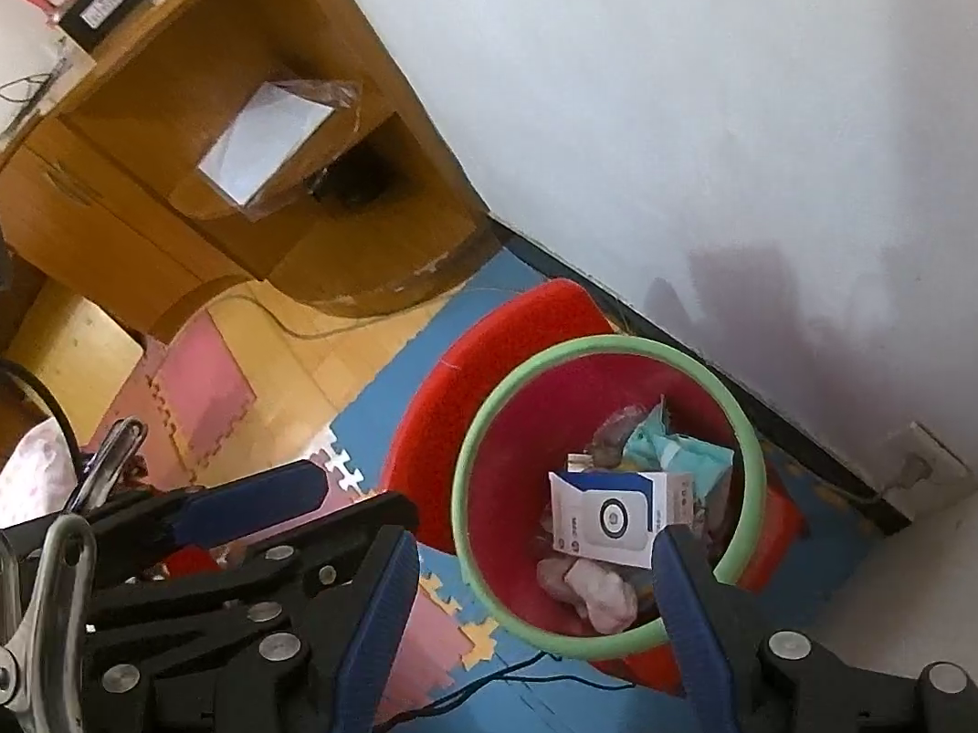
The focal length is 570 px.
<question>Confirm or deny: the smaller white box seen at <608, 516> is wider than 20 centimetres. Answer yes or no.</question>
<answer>no</answer>
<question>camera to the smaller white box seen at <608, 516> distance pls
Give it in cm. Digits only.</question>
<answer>44.7</answer>
